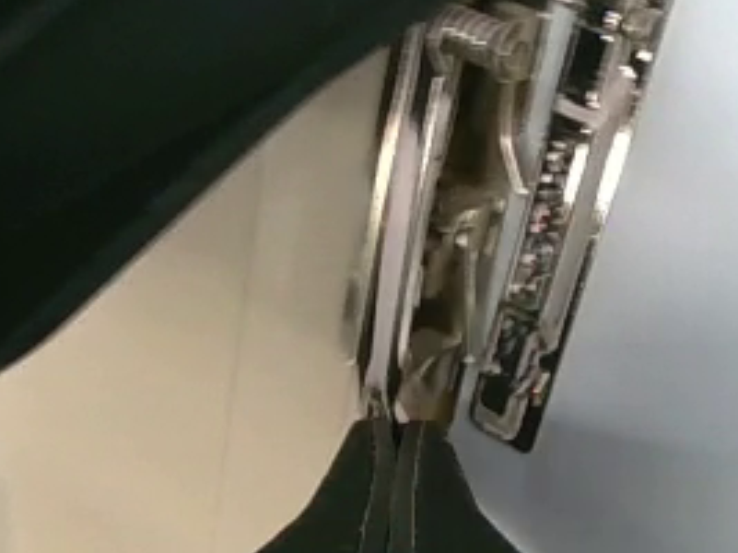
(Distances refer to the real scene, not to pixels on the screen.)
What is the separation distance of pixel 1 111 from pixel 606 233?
0.068m

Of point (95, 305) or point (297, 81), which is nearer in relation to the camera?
point (297, 81)

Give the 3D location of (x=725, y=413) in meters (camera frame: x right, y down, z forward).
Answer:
(0.043, 0.016, 0.127)

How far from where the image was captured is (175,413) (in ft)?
0.601

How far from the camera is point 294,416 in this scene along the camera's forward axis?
0.547 feet

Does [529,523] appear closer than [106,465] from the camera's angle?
Yes

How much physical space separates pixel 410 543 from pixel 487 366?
0.160 ft

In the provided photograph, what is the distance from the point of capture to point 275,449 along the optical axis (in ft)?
0.563

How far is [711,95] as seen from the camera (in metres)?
0.117

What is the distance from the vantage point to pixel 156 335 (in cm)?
18.0

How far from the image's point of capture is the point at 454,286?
0.143m

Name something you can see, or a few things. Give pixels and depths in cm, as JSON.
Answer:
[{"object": "clip", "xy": [568, 203], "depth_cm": 13.0}]

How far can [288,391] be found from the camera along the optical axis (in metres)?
0.165

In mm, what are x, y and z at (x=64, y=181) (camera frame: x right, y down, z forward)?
(-30, -9, 110)

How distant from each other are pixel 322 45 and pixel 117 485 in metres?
0.112

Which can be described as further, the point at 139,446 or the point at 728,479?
the point at 139,446

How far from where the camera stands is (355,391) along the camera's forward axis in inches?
6.17

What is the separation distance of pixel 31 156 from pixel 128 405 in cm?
8.9
